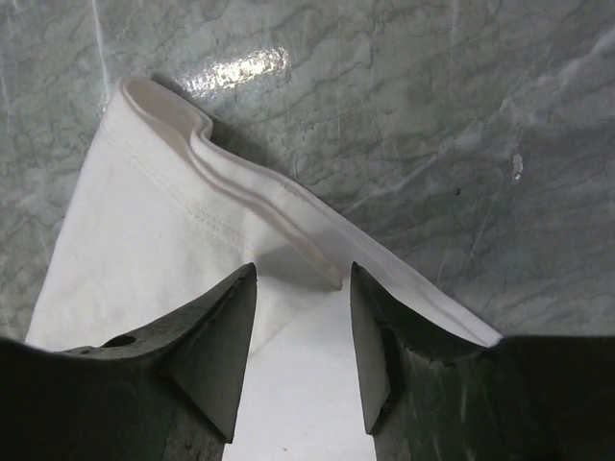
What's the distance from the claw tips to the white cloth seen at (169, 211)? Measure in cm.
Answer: 5.6 cm
